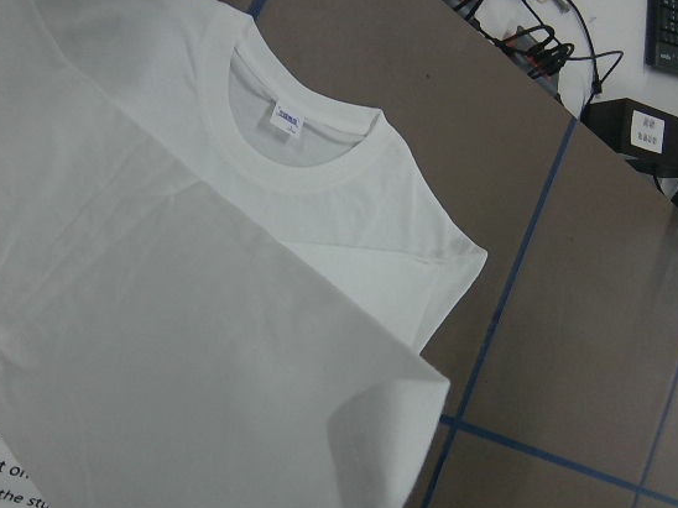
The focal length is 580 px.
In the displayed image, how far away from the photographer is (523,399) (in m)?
0.70

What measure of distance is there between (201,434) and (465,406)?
477mm

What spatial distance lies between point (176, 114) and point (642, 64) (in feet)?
2.53

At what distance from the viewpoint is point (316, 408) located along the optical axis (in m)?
0.21

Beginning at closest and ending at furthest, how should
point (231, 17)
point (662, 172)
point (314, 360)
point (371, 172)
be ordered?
point (314, 360)
point (231, 17)
point (371, 172)
point (662, 172)

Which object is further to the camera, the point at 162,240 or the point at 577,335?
the point at 577,335

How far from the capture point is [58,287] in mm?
330

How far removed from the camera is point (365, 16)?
54.3 cm

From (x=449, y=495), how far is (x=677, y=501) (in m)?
0.50

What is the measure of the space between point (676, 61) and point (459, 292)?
0.61 metres

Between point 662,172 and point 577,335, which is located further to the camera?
point 662,172

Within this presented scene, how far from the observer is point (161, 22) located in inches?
17.69

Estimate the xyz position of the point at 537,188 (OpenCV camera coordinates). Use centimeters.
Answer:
(23.5, -7.8, 68.2)

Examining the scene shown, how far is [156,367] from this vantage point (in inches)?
10.03

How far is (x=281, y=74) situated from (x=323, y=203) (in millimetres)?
120

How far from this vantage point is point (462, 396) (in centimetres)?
64.7

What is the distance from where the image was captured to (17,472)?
0.42 meters

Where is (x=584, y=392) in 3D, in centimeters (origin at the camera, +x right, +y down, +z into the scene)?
(32.3, 18.2, 75.9)

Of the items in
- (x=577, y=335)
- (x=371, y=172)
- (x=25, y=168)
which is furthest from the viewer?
(x=577, y=335)

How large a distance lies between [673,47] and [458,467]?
741 mm

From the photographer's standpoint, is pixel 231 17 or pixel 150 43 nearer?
pixel 150 43

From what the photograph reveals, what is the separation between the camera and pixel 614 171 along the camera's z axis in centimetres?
75.2

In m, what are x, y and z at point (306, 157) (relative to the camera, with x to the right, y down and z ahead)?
(-0.030, -0.088, 0.523)
